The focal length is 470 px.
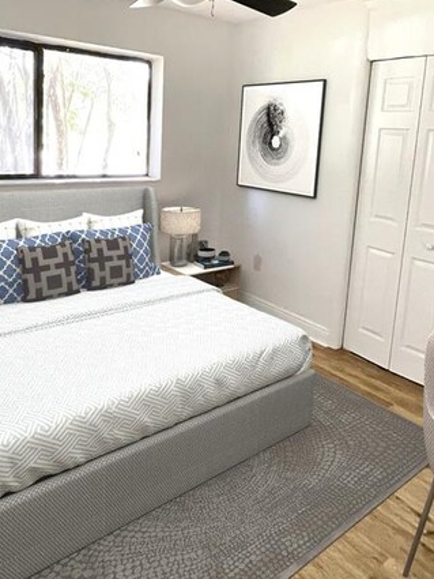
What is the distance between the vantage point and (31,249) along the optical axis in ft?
9.09

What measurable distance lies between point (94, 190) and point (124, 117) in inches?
28.2

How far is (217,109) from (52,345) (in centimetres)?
272

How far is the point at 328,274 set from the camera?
3665 mm

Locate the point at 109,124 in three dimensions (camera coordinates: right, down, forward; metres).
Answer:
(-0.87, -1.34, 3.52)

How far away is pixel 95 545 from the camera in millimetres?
2015

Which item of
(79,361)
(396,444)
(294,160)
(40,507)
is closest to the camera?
(40,507)

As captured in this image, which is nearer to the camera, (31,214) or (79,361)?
(79,361)

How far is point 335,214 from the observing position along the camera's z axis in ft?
11.5

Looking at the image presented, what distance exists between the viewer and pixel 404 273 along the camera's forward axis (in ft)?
10.7

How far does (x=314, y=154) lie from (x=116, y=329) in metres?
2.04

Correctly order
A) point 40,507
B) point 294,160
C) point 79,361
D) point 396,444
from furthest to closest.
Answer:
point 294,160 > point 396,444 > point 79,361 > point 40,507

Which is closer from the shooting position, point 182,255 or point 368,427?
point 368,427

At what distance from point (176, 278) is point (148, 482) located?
1.47m

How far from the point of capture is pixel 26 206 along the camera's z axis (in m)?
3.07

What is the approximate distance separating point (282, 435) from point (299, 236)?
1707 mm

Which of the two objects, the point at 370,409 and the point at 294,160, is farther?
the point at 294,160

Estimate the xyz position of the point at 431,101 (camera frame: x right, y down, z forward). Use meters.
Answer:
(1.35, -1.20, 2.83)

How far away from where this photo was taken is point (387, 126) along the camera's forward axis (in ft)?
10.2

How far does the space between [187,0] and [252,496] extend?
2.15 metres

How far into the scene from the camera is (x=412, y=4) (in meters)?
2.73

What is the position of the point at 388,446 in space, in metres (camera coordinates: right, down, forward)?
(0.90, 0.78, 2.71)

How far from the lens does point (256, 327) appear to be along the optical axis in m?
2.57
